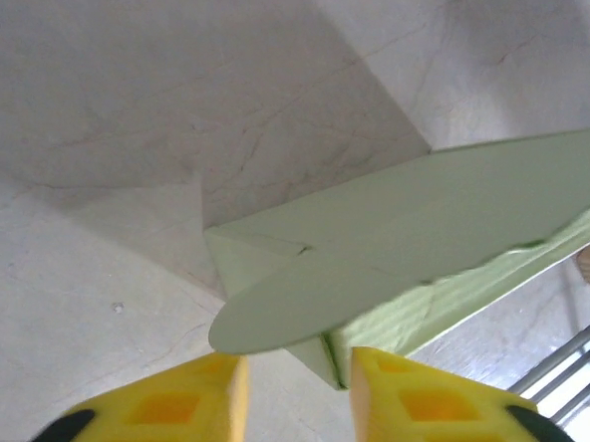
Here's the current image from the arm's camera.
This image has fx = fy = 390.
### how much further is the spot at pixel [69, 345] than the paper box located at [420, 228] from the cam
~61 millimetres

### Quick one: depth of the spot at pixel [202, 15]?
~180 millimetres

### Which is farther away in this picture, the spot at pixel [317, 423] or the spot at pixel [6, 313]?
the spot at pixel [317, 423]

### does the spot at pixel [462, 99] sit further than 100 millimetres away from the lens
yes

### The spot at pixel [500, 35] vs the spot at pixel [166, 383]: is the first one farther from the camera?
yes

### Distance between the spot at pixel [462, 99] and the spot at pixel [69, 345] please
~262 millimetres

